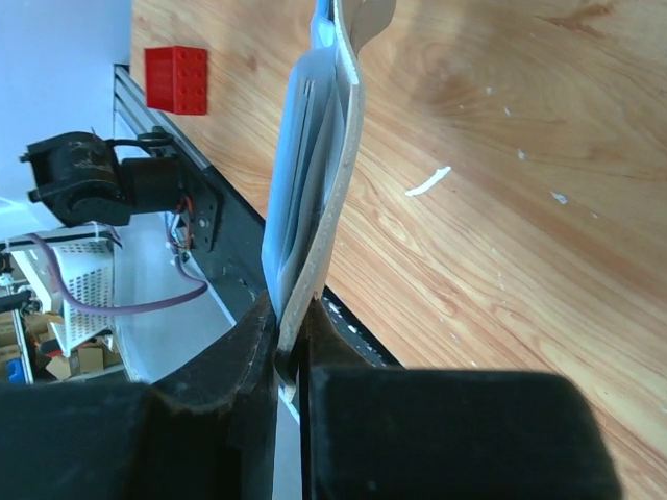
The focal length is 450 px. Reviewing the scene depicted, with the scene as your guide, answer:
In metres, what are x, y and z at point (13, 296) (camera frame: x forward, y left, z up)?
(1.240, 0.931, -0.135)

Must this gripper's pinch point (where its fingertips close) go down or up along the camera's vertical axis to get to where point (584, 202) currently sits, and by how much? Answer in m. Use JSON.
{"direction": "up", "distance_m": 0.037}

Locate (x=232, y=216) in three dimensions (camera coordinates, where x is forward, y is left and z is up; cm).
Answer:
(43.5, 9.9, 3.3)

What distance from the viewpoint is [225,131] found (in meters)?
0.424

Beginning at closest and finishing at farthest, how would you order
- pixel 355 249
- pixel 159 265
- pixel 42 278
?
pixel 355 249, pixel 159 265, pixel 42 278

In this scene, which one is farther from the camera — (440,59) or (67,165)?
(67,165)

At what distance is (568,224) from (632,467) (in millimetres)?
103

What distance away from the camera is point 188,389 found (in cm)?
7.0

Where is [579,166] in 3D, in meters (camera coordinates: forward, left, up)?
(0.188, -0.101, 0.035)

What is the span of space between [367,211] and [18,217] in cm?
33.6

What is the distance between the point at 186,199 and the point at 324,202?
0.420 meters

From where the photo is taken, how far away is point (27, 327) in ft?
13.170

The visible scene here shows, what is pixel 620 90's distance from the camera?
173 mm

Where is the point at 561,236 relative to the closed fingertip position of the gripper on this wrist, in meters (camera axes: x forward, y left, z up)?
(0.050, -0.113, 0.023)

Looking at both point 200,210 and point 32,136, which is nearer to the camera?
point 200,210

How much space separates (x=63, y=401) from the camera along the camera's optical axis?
32mm

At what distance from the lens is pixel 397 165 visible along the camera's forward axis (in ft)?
0.865

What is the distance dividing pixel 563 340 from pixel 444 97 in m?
0.130

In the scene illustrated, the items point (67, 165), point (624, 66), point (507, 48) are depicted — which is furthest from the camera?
point (67, 165)

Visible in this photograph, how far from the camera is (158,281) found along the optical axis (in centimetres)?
65.5

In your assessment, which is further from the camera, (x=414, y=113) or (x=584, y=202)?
(x=414, y=113)

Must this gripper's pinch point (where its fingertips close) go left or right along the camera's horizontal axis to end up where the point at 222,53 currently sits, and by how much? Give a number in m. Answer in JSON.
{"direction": "left", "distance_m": 0.090}

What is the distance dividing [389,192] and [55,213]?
0.329 metres

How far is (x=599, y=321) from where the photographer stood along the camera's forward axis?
0.627 feet

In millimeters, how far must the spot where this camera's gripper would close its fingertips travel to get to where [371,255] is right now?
150

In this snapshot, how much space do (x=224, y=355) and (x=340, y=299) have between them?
237mm

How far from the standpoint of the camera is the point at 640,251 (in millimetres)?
176
